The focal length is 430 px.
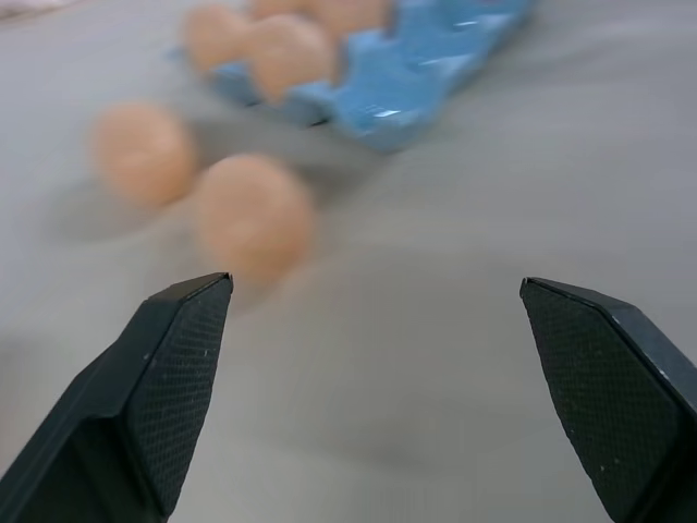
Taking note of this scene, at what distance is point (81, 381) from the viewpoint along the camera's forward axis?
6.1cm

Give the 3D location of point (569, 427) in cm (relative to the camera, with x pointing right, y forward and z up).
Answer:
(4.2, 8.1, -3.1)

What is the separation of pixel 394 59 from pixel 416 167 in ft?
0.171

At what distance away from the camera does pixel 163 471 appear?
0.213 ft

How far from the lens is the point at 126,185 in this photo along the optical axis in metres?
0.179

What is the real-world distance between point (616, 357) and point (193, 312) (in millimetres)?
72

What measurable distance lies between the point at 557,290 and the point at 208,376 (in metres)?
0.073

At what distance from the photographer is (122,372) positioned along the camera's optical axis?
6.1 cm

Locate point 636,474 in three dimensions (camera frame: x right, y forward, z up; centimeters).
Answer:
(4.3, 6.4, -3.2)

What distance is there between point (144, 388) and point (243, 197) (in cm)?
9.6

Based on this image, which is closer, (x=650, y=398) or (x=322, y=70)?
(x=650, y=398)

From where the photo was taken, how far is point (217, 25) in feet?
0.681

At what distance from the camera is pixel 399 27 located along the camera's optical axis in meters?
0.212

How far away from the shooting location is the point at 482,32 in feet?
0.721

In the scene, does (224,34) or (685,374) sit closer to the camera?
(685,374)

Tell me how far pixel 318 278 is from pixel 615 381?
0.106 metres

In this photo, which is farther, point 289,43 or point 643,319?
point 289,43

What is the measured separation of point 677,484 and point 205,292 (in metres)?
0.082

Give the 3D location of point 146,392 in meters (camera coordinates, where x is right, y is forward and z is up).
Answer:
(-0.029, 0.061, -0.019)

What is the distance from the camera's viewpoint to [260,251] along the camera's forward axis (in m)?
0.147

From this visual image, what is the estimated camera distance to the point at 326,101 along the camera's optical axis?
0.183 m
